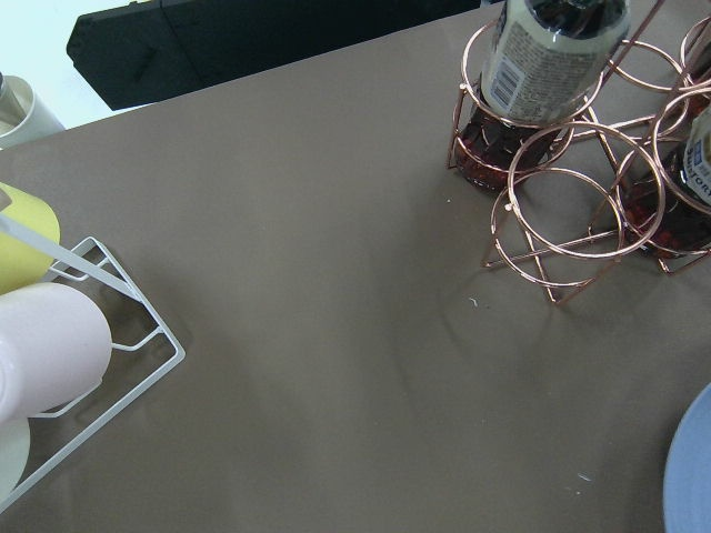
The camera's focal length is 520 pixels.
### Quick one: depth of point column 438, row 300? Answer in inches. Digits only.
15.7

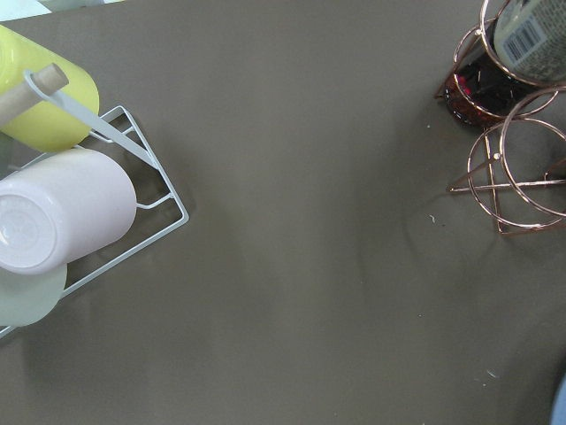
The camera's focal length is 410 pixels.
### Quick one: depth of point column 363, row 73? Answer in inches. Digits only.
15.6

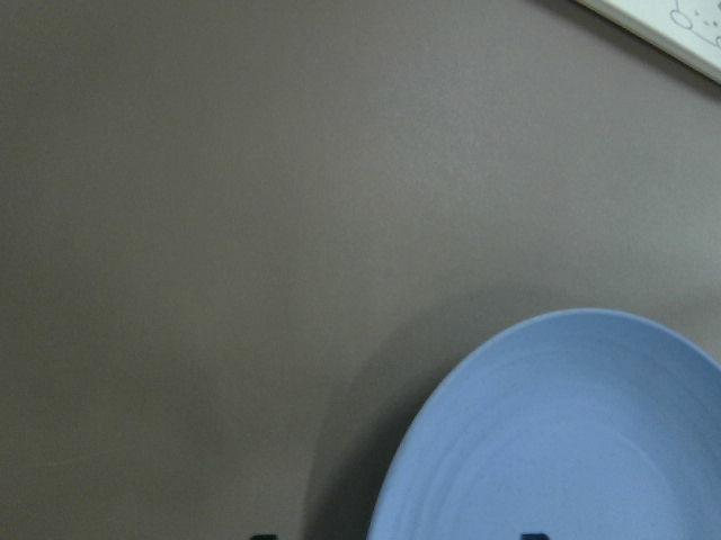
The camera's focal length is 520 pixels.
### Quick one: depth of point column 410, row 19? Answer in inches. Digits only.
10.6

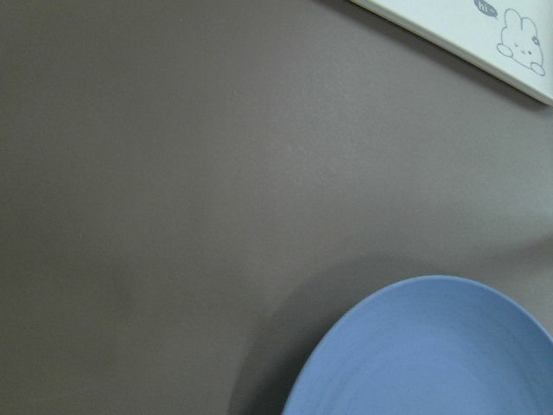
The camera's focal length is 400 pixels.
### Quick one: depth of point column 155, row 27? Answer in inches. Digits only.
9.7

